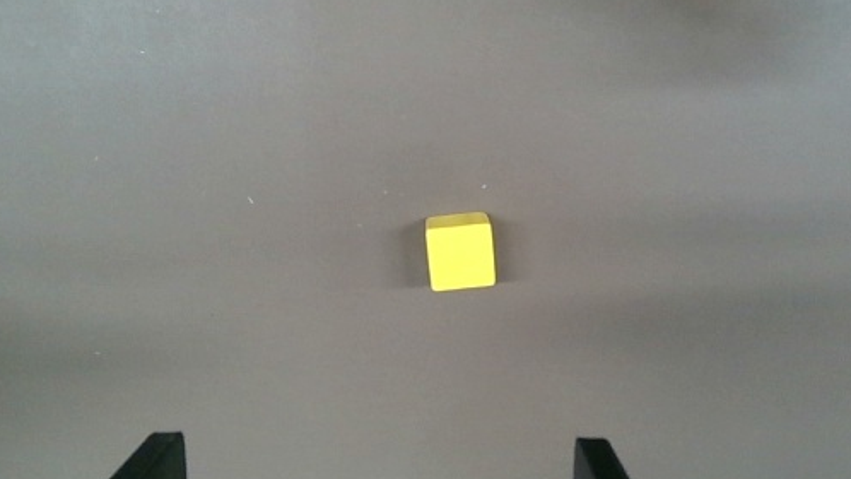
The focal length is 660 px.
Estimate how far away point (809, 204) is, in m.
0.54
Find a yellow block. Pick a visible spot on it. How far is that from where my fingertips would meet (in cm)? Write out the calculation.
Where the fingertips would meet: at (386, 454), depth ≈ 16.4 cm
Yellow block: at (460, 254), depth ≈ 50.3 cm
Forward = object depth - fingertip depth = 50.3 - 16.4 = 33.9 cm
Right of the fingertips ≈ 3.4 cm
Down from the fingertips ≈ -2.9 cm
Total distance = √(forward² + right² + down²) = √(33.9² + 3.4² + (-2.9)²) = 34.2 cm
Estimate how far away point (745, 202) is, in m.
0.54
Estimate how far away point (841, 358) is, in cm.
56.7
